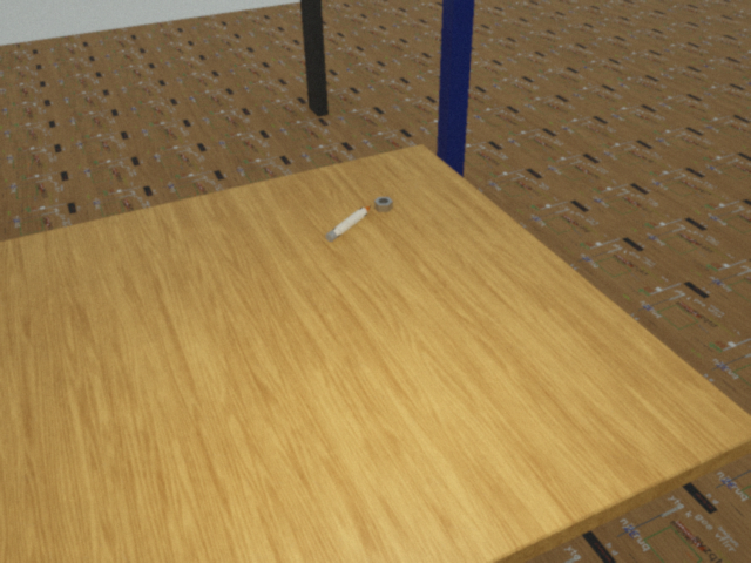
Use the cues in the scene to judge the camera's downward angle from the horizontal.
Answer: 37°.
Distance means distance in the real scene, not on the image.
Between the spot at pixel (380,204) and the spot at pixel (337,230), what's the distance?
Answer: 96 mm.
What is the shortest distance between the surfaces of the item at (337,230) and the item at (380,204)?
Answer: 7 mm.
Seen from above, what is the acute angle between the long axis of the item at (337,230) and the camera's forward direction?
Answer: 35°.
